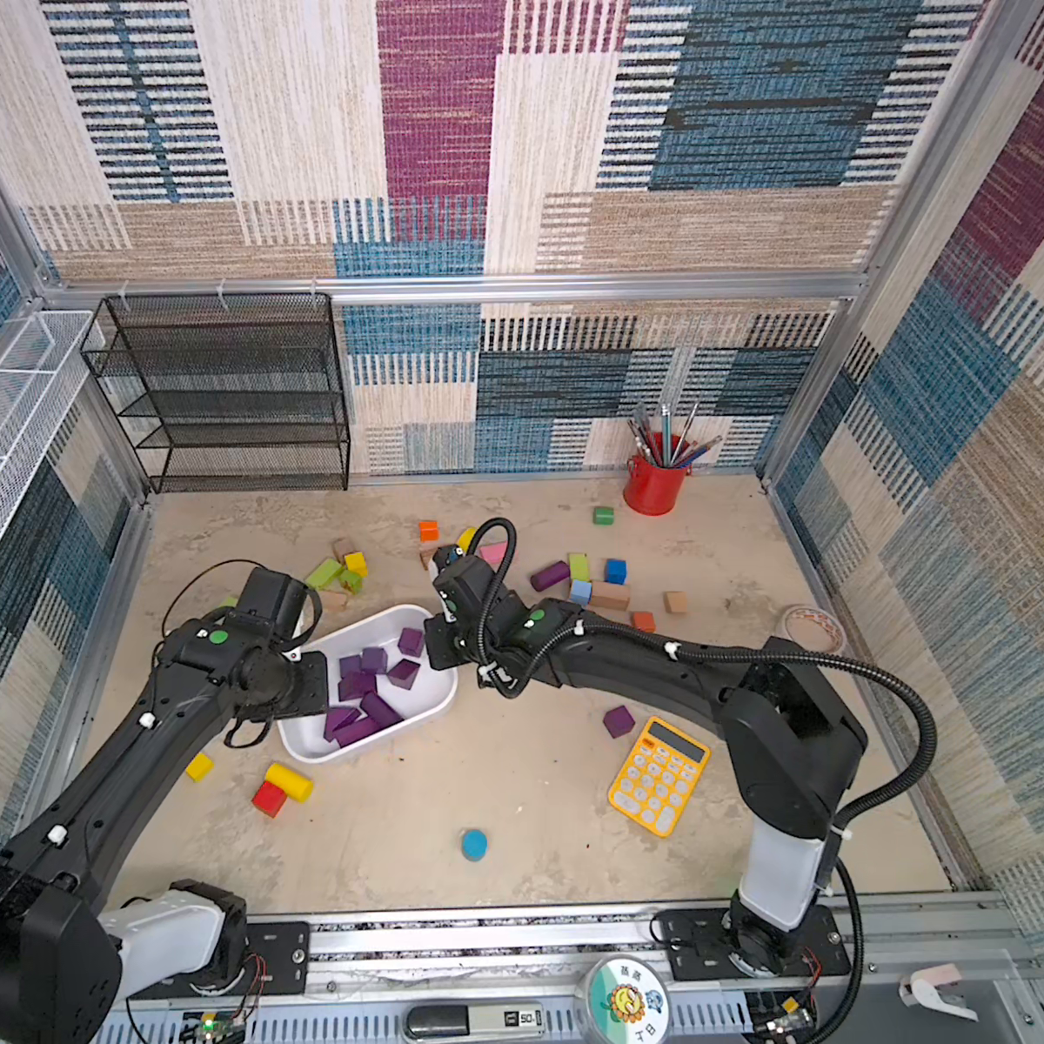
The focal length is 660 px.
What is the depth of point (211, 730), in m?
0.534
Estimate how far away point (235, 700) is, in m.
0.559
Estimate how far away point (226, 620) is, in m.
0.631
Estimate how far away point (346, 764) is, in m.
0.902
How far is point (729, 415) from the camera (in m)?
1.183
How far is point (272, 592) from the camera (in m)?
0.639
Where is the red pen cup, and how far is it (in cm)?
(652, 491), 116.8 cm
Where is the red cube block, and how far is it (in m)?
(270, 799), 0.859 m
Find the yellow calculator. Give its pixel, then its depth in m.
(656, 784), 0.862 m
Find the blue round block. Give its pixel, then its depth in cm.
(475, 844), 81.3 cm
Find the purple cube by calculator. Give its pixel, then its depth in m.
(619, 725), 0.907 m
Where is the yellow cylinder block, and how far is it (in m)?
(301, 788), 0.855 m
